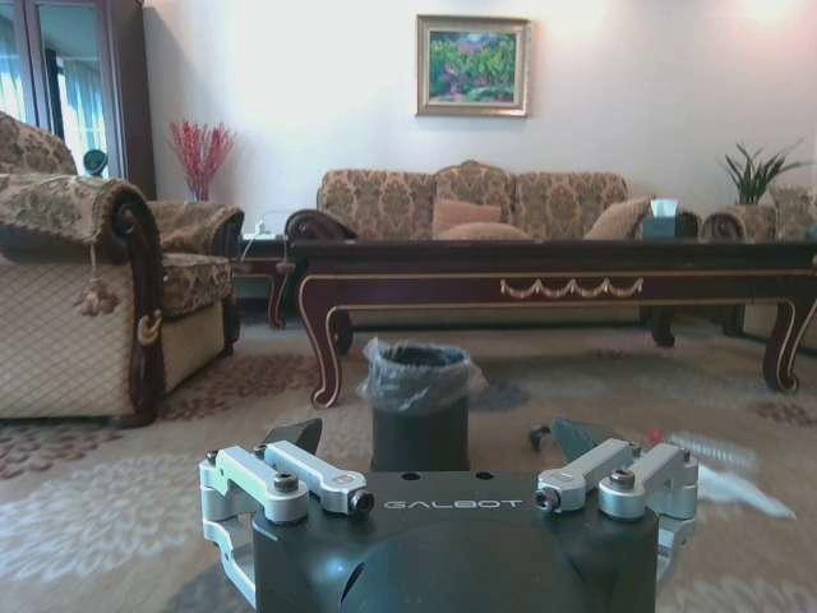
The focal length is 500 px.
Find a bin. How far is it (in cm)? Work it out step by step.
Location: (420, 406)
Edge pixels: (369, 404), (468, 407)
Apparent size = √((468 − 369)² + (407 − 404)²) = 99 px
Real size ≈ 21.1 cm
Distance from the camera = focal length × real size / apparent size = 500 × 21.1 / 99 = 106.6 cm
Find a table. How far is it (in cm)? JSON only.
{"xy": [549, 256], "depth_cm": 152.5}
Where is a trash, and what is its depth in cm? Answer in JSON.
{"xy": [734, 479], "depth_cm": 107.3}
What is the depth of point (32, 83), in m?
2.938
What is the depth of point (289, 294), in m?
2.770
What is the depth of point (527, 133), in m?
3.576
